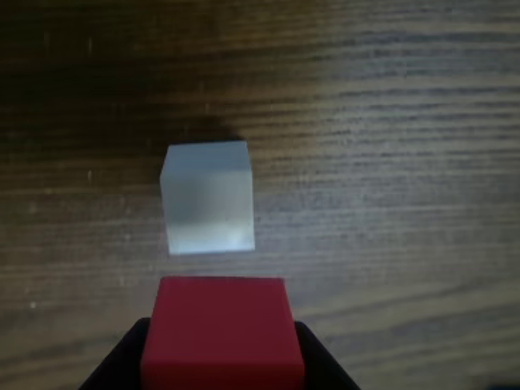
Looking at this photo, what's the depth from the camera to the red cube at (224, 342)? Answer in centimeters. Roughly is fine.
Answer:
About 8 cm.
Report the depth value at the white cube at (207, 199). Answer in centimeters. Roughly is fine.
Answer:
About 13 cm.
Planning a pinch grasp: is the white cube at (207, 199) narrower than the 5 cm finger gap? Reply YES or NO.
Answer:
YES.
